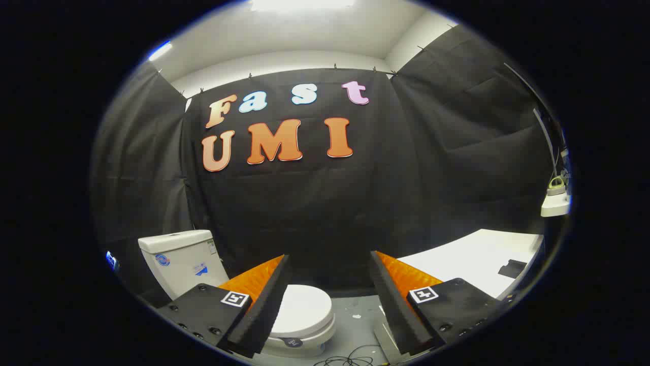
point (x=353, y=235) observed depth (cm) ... 109.7
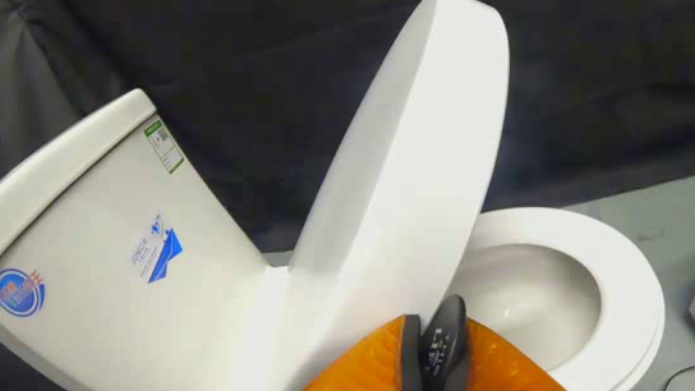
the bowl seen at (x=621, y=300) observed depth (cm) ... 33.1
